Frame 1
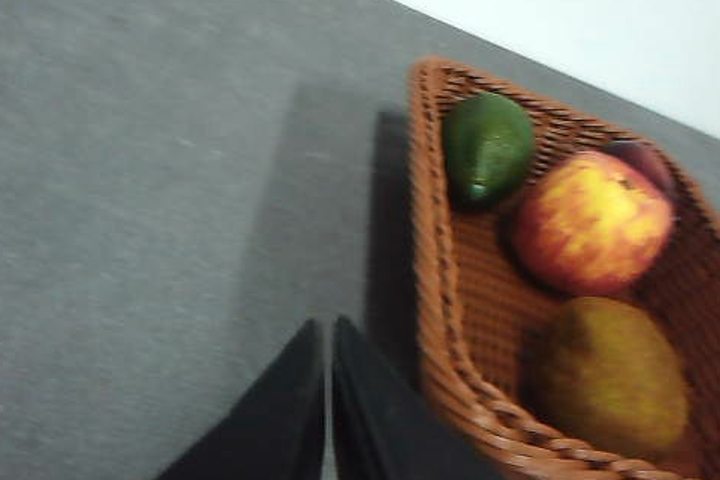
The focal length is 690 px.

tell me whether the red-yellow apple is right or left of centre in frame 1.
right

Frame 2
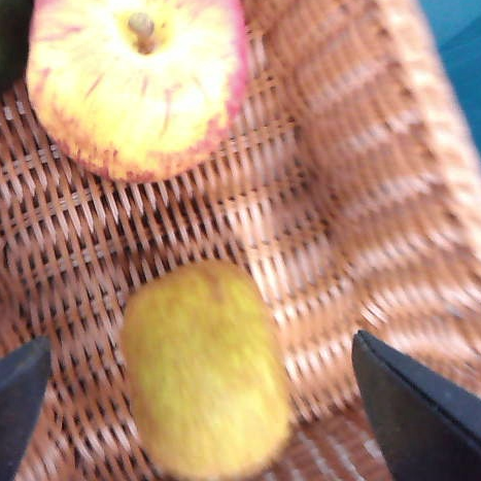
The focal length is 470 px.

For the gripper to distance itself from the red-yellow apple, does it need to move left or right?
right

